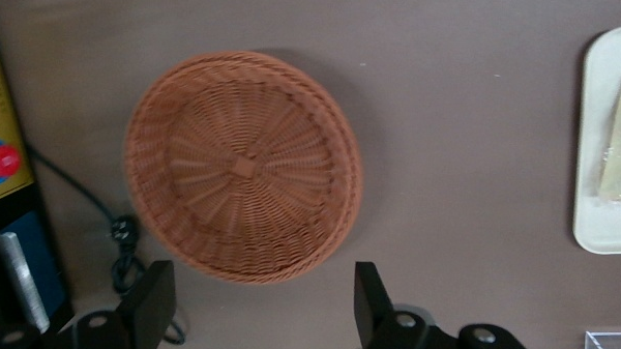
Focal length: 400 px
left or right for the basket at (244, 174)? left
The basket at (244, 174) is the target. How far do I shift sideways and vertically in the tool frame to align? 5.3 cm to the left / 4.3 cm down
